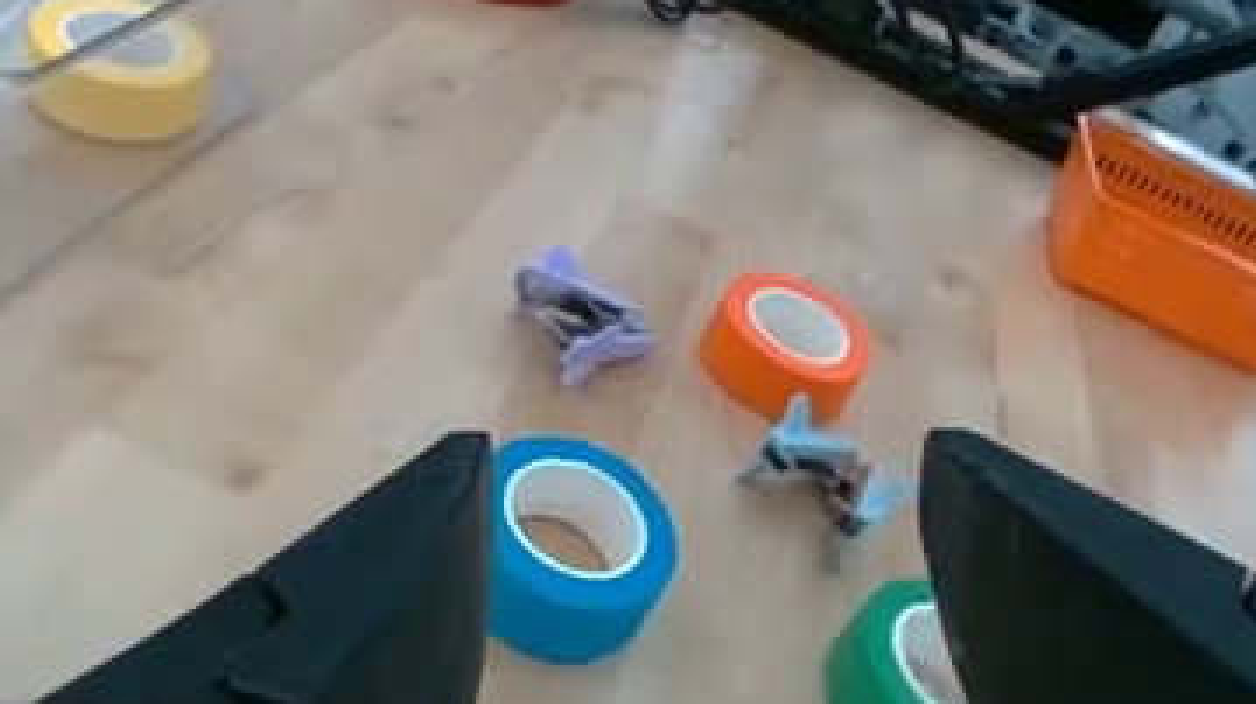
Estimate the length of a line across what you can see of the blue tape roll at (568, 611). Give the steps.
Actual size ≈ 6.3 cm
Edge pixels: (581, 664), (587, 447)
Size in pixels = √((587 − 581)² + (664 − 447)²) = 217 px
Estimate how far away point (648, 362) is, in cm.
42.8
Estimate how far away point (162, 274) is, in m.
0.37
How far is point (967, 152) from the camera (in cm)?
70.9
